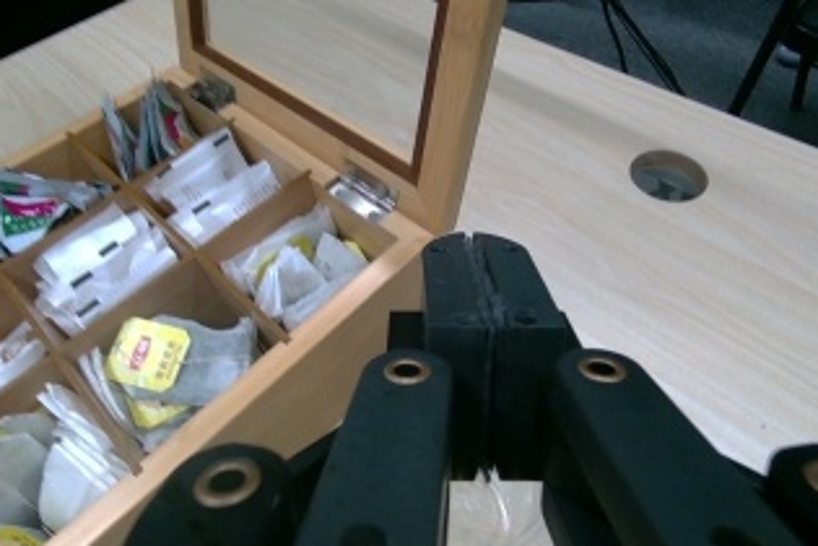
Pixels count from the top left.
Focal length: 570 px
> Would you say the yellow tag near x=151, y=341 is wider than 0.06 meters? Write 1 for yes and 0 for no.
0
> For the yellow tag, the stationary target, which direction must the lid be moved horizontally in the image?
left
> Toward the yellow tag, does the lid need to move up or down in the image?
down
